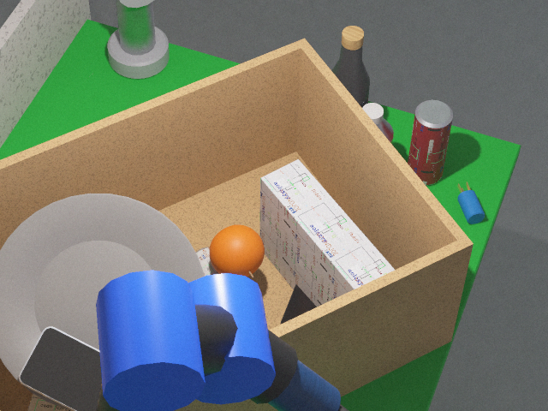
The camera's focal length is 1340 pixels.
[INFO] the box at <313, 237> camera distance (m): 1.7
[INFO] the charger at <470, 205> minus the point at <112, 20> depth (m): -1.2
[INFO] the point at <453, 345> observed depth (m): 2.6
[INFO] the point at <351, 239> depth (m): 1.7
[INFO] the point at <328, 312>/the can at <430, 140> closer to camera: point at <328, 312>
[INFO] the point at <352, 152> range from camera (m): 1.8
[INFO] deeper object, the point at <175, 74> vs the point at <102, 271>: point at <175, 74>
